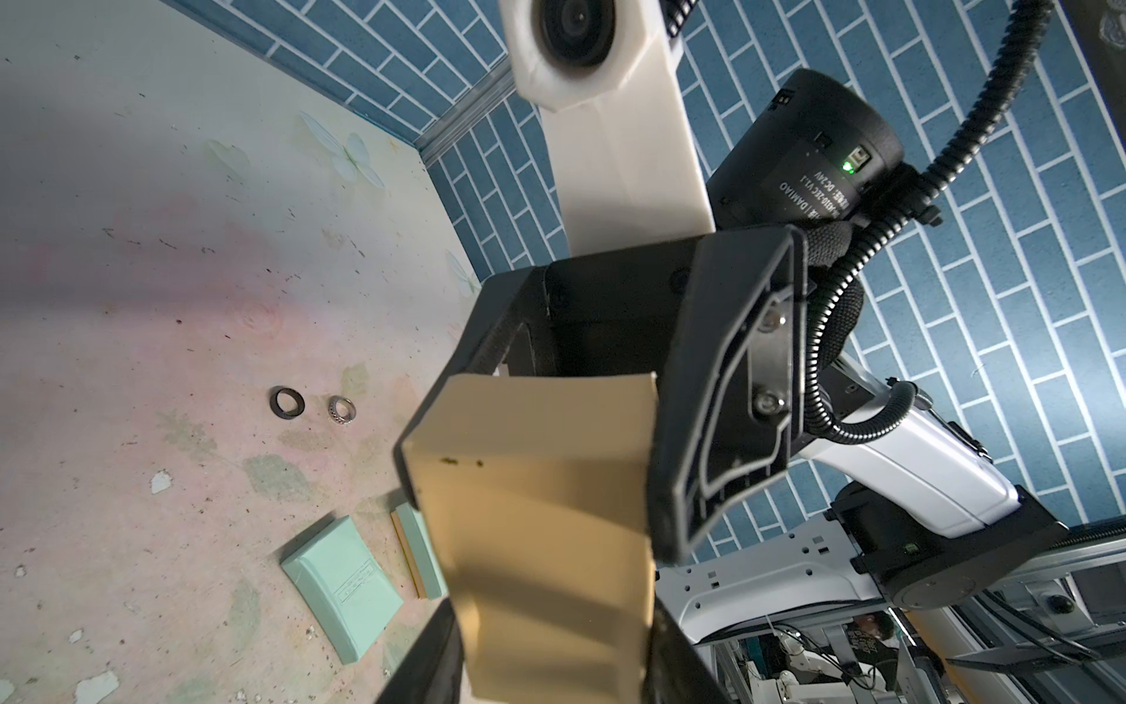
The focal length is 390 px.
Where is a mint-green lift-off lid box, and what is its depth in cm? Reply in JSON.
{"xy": [342, 582], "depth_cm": 27.9}
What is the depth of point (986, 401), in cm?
56.5
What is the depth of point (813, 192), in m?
0.14
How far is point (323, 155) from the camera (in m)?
0.48
